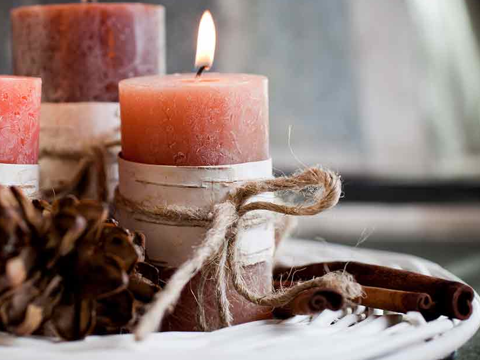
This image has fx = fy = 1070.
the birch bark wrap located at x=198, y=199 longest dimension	70 millimeters
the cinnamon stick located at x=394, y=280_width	20 millimeters
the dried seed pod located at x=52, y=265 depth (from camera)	435 millimeters
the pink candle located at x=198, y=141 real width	65 millimeters
